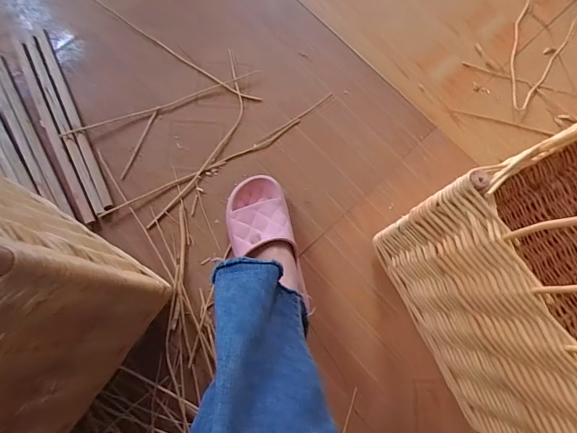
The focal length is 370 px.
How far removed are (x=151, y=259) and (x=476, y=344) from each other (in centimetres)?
48.5

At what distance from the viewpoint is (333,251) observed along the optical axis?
0.623m

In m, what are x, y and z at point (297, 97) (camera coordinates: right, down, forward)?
(0.018, -0.229, 0.707)

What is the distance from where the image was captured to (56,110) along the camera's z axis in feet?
2.212

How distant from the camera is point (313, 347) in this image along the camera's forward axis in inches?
22.73

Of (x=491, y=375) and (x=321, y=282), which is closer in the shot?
(x=491, y=375)

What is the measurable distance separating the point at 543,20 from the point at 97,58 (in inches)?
36.28

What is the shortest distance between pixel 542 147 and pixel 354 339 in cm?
39.0

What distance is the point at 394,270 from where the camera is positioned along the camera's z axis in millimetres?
577

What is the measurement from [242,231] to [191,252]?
0.110 meters

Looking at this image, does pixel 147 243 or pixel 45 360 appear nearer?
pixel 45 360

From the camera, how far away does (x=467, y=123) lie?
0.699 m

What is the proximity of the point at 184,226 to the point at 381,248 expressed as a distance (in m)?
0.327

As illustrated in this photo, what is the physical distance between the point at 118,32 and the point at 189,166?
0.338 m

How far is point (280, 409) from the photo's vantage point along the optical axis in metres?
0.263

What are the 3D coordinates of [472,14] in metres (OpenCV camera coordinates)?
(0.390, -0.429, 0.779)

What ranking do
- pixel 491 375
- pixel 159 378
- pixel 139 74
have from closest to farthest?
1. pixel 491 375
2. pixel 159 378
3. pixel 139 74

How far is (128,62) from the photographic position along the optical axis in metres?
0.712

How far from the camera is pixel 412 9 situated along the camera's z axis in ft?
2.588

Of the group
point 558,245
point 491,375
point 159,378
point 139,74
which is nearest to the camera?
point 491,375

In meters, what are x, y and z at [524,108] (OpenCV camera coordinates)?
(0.454, -0.208, 0.706)

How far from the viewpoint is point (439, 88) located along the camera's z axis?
0.722 meters

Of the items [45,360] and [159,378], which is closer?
[45,360]
